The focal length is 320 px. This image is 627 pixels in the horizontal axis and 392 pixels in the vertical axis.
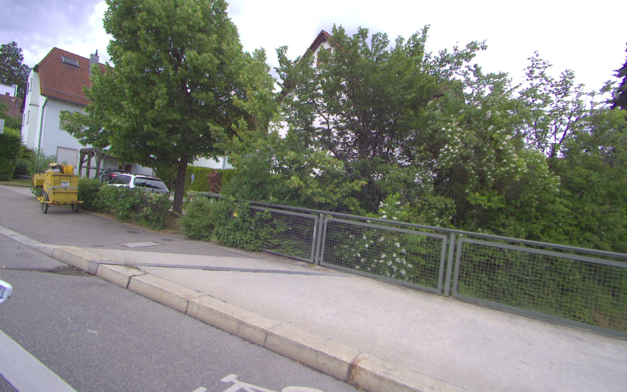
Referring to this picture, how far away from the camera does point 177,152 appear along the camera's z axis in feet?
31.6

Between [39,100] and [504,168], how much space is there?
34152 millimetres

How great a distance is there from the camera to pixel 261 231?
728 cm

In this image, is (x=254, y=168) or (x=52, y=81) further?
(x=52, y=81)

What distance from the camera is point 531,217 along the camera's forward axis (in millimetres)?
8742

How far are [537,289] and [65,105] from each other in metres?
31.7

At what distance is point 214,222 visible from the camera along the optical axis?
8001mm

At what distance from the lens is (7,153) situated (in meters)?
18.1

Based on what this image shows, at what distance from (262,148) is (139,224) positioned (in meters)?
5.13

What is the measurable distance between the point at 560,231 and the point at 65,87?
108 feet

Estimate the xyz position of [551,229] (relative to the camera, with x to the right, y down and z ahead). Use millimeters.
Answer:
(6389, 652, 8711)

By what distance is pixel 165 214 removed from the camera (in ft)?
30.6

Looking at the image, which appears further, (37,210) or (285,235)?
(37,210)

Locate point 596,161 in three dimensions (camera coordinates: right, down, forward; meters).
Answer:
(7.38, -1.08, 8.46)

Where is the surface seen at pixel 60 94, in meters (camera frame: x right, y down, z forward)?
(-19.01, -7.91, 24.10)

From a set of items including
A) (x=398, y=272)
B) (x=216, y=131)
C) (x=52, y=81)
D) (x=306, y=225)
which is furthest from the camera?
(x=52, y=81)

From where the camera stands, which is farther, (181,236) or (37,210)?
(37,210)

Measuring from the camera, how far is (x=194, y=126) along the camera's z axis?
30.8 ft

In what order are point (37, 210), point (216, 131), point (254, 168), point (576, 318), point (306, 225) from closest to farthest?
1. point (254, 168)
2. point (306, 225)
3. point (216, 131)
4. point (576, 318)
5. point (37, 210)

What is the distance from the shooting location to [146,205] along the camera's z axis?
930 centimetres

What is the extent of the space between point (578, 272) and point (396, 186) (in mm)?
5873

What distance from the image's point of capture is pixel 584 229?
9.00m

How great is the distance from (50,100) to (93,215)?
20.3 m
